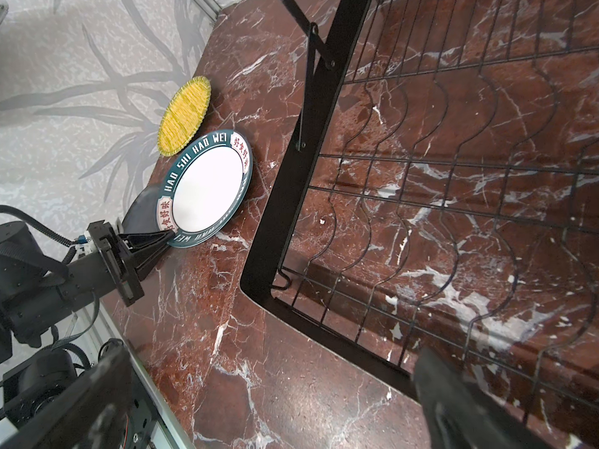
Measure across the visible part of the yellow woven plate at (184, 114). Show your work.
Physical span ≈ 18.1 cm
Opposite edges: (163, 155), (204, 76)
Apparent span = √((204 − 163)² + (155 − 76)²) = 89 px
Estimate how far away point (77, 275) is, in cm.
34.9
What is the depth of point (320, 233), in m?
0.328
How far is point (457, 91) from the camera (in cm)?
28.0
